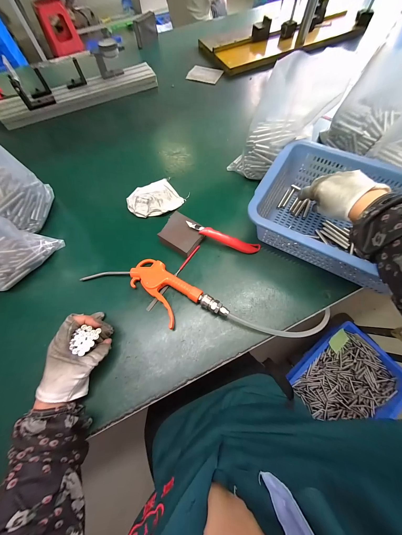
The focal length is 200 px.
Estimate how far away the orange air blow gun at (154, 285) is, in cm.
35.2
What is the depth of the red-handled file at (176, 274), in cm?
37.8
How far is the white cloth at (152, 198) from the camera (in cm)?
44.9
